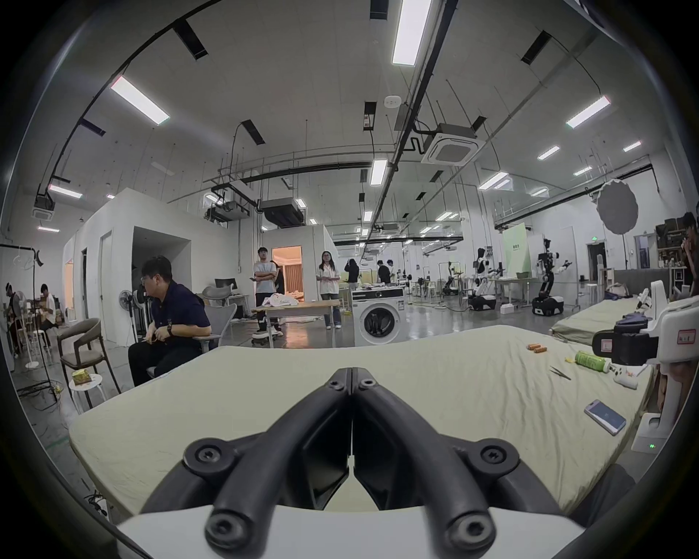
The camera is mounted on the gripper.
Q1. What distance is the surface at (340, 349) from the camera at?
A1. 3.8 ft.

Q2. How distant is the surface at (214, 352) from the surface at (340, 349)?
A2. 2.6 ft.

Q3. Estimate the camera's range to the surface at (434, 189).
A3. 28.5 ft.

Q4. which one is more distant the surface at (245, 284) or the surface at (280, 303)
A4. The surface at (245, 284).

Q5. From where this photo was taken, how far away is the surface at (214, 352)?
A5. 3.4 ft.

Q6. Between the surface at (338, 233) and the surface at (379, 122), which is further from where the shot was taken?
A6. The surface at (338, 233).

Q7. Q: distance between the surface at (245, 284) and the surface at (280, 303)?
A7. 16.4 ft.

